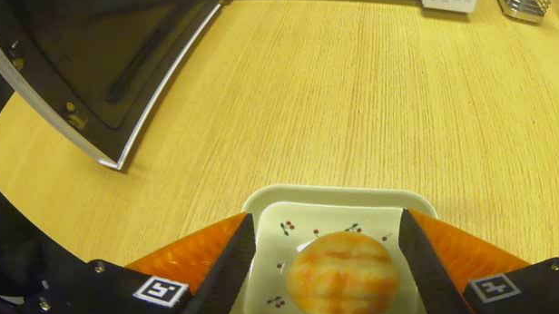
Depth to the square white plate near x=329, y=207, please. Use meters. 0.227 meters
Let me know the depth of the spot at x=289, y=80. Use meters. 0.308 meters
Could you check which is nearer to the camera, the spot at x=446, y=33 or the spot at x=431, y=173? the spot at x=431, y=173
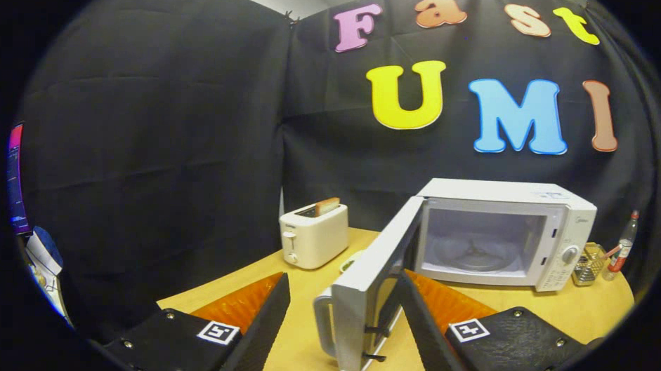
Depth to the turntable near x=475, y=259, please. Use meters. 0.462 meters
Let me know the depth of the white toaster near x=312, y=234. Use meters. 0.558 meters
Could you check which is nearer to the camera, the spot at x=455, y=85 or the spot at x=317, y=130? the spot at x=455, y=85
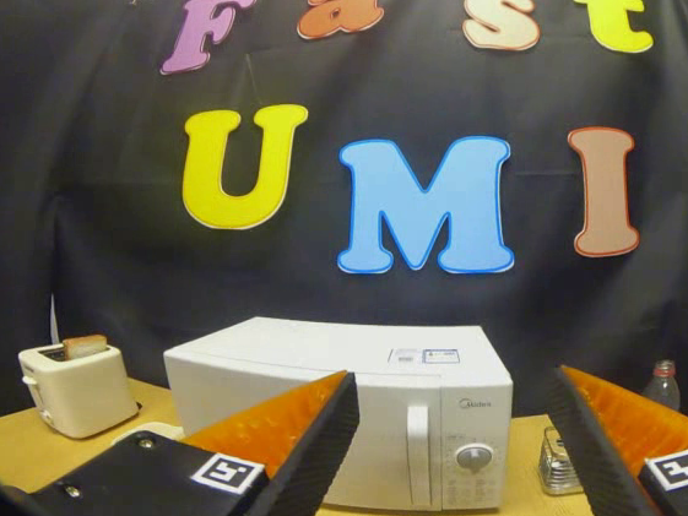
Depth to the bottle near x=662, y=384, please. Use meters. 0.359 meters
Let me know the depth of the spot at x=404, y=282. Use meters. 0.786 meters
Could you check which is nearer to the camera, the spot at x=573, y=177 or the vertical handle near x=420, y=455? the vertical handle near x=420, y=455
